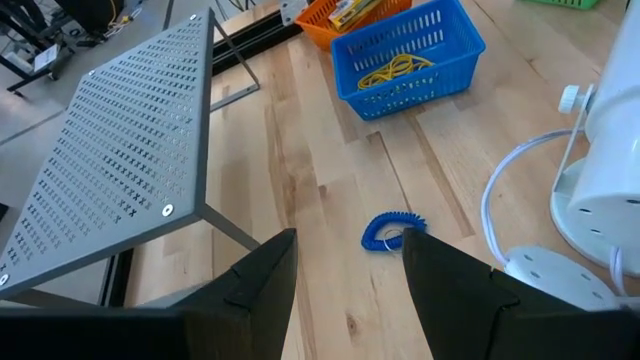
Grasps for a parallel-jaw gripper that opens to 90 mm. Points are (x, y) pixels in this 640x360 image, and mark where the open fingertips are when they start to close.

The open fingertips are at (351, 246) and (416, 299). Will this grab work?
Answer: No

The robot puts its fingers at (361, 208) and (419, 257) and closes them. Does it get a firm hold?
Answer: Yes

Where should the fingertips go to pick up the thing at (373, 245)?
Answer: [[370, 211], [410, 251]]

